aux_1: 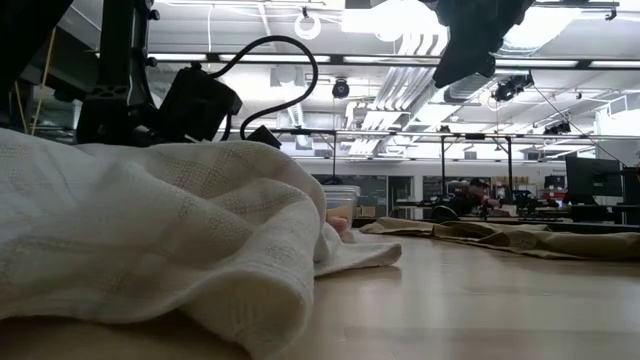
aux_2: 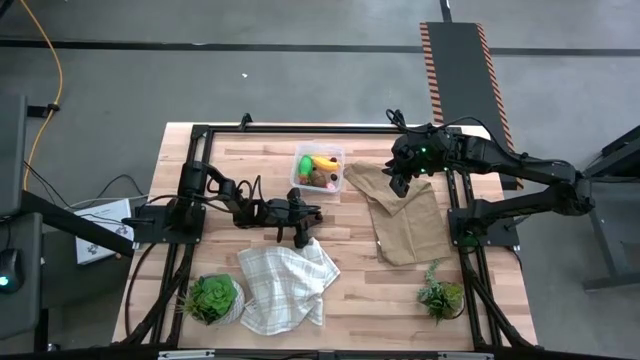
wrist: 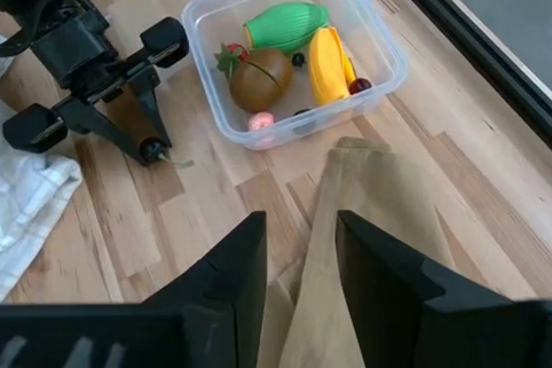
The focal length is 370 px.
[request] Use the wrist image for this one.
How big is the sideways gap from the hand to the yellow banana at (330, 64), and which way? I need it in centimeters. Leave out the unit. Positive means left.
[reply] -4.6
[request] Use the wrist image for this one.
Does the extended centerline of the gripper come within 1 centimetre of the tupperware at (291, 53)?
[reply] no
